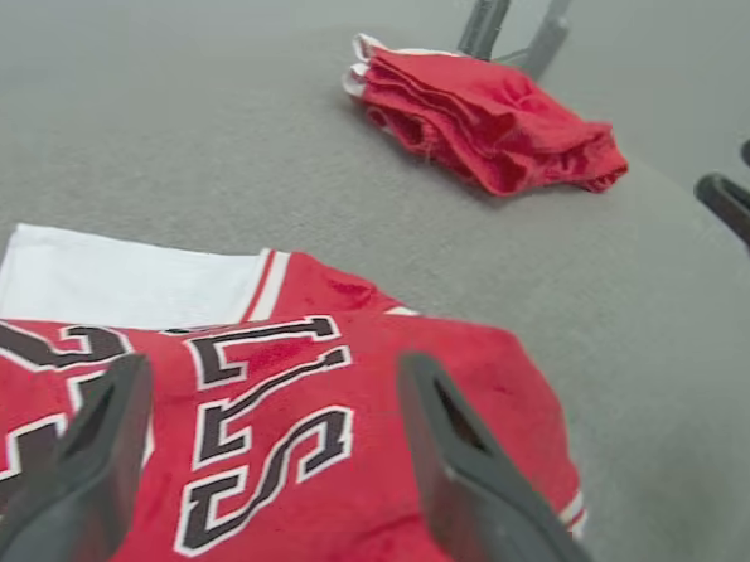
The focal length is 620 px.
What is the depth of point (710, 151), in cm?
94.3
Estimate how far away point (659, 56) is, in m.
0.979
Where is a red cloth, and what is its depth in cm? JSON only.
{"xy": [467, 112], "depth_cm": 39.7}
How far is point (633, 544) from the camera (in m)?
0.271
